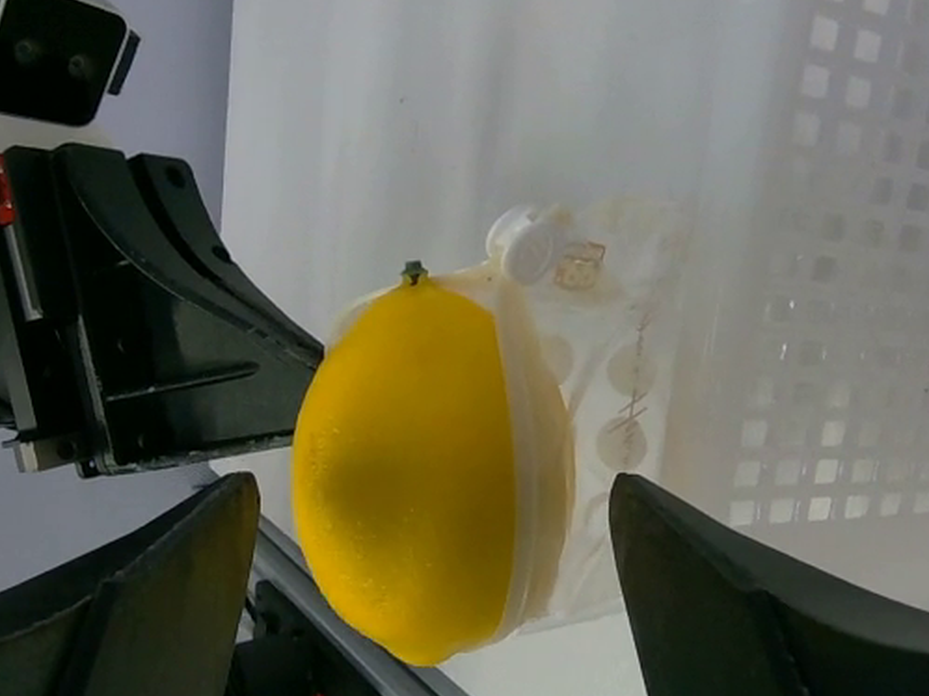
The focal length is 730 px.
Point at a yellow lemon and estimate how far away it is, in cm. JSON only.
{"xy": [404, 445], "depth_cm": 14.8}
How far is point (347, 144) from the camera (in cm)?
51.3
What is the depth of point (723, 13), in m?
0.277
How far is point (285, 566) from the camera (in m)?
0.624
